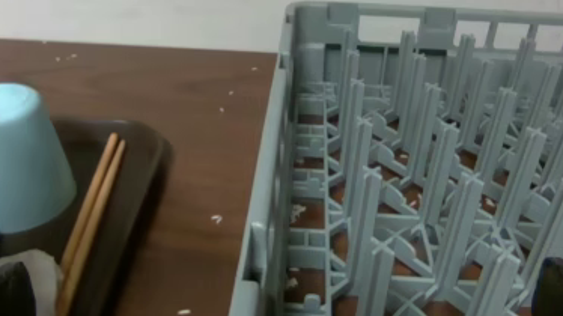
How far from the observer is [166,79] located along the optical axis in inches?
21.18

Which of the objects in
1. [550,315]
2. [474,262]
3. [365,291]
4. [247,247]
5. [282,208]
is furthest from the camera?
[474,262]

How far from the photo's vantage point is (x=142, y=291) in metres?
0.301

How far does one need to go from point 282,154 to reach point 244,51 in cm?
35.2

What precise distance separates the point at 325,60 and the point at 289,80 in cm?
14.3

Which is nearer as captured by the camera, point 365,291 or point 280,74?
point 365,291

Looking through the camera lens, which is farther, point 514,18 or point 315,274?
point 514,18

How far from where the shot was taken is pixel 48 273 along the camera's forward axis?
29.3cm

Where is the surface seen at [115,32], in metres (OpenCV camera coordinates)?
(-0.209, -0.158, 0.604)

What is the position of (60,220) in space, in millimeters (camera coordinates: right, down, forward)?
(-154, 43, 346)

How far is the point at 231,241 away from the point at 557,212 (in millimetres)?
204

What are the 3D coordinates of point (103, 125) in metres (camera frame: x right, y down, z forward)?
(-0.160, -0.030, 0.440)

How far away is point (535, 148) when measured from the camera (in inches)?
12.50

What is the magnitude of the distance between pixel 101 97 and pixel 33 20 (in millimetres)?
196

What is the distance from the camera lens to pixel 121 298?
0.296 metres

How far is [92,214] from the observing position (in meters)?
0.346

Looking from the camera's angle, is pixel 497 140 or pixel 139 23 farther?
pixel 139 23

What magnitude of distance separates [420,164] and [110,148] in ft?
0.835

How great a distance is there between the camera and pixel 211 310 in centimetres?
29.2

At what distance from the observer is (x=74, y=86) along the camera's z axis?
20.39 inches

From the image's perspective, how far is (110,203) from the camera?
36.2cm

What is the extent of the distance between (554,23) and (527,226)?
0.231 metres

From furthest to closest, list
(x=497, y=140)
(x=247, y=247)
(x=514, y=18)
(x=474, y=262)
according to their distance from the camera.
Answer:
(x=514, y=18) > (x=497, y=140) > (x=474, y=262) > (x=247, y=247)
